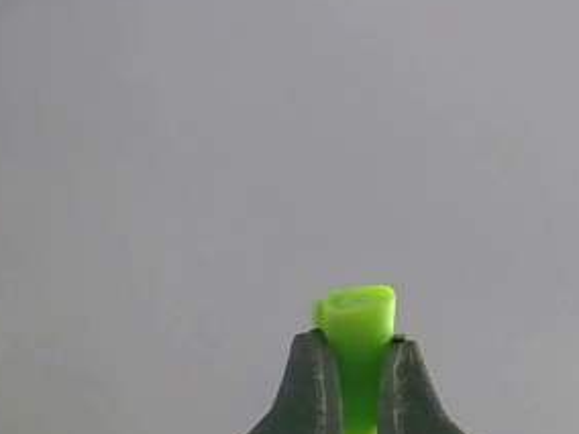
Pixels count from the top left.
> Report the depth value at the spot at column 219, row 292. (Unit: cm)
about 88.9 cm
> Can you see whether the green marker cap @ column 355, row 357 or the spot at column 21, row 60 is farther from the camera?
the spot at column 21, row 60
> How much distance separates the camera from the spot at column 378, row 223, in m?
about 0.880 m
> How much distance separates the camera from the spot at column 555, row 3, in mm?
about 882 mm
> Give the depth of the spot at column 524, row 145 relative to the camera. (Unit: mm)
about 871 mm
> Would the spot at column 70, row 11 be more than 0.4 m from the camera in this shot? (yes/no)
yes
